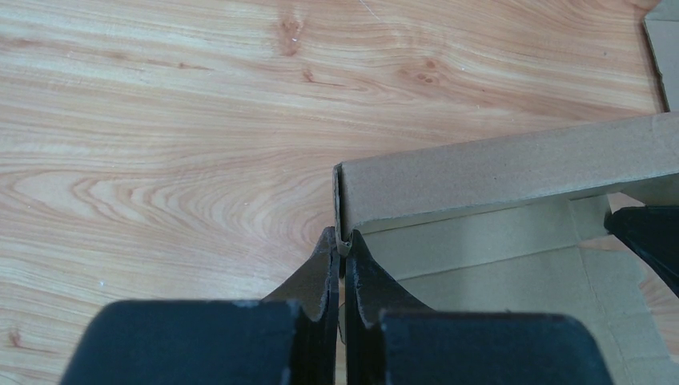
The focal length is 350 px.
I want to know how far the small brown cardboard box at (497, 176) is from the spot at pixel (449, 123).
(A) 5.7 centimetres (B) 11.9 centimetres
B
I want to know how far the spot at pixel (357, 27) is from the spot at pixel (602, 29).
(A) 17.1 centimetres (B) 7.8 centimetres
A
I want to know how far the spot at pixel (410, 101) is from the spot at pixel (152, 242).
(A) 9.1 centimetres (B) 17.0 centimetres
B
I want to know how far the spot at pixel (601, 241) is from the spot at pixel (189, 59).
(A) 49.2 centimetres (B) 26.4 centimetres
B
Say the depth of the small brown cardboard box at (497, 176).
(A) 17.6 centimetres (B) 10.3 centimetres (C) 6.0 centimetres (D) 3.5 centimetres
B
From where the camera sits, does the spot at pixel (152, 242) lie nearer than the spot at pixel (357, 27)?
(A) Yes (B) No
A
